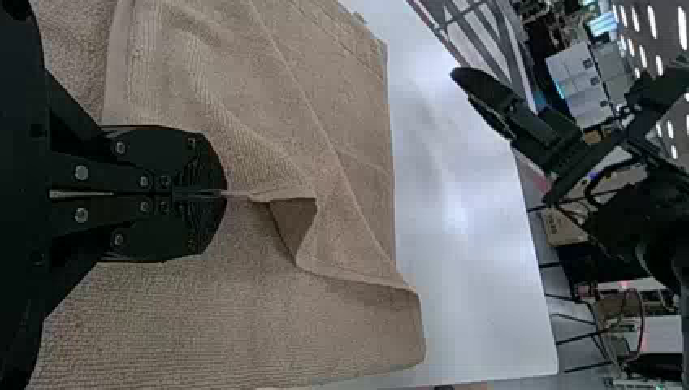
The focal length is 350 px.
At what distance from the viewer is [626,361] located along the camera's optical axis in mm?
3477

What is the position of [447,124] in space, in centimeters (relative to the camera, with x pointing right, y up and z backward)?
(17.7, 11.9, -60.4)

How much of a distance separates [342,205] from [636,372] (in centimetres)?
461.5

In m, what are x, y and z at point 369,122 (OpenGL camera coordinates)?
(0.029, 0.083, -0.413)

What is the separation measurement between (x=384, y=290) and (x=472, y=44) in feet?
15.080

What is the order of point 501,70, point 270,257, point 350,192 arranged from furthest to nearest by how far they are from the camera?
point 501,70, point 350,192, point 270,257

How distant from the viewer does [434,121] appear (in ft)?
1.855

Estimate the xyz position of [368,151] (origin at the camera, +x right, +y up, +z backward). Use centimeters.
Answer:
(2.6, 4.6, -39.4)

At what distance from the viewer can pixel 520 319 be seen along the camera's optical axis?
1.947 feet

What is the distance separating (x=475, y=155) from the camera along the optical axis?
0.663 m

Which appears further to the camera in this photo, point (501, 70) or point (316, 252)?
point (501, 70)

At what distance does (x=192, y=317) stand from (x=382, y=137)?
0.290 meters

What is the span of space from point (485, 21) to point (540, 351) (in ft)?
18.784

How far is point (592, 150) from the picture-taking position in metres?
0.398

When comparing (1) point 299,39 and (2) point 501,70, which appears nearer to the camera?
(1) point 299,39

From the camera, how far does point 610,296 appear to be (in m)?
3.562

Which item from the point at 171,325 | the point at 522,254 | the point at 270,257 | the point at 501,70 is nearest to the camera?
the point at 171,325

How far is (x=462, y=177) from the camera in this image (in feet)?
1.915

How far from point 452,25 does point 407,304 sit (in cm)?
417.0

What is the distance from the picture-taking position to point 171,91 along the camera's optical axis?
0.771ft

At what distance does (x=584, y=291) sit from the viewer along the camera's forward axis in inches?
136.35

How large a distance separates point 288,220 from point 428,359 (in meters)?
0.230
